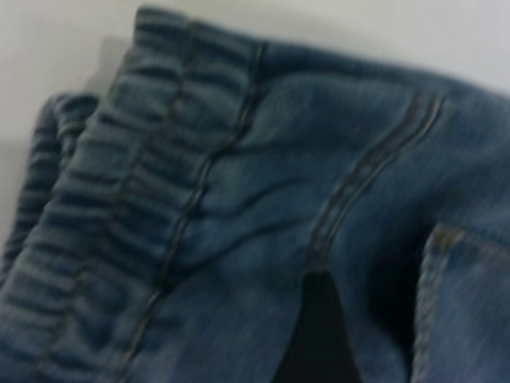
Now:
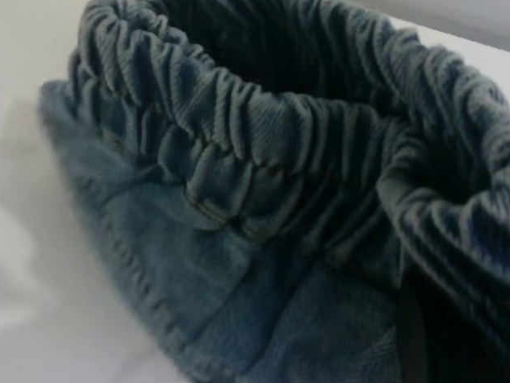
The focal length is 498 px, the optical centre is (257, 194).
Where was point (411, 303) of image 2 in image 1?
on the gripper
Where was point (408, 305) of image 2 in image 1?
on the gripper
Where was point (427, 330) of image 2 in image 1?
on the gripper
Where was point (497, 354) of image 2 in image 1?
on the gripper
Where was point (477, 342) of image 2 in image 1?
on the gripper
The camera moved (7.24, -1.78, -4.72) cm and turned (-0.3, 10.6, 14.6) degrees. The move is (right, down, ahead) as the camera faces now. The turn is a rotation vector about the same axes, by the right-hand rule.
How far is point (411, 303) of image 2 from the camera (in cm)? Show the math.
In image 1: it moves with the camera, so can't triangulate
Depth ≈ 11.4 cm
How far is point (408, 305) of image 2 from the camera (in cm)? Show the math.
In image 1: it moves with the camera, so can't triangulate
Depth ≈ 11.7 cm
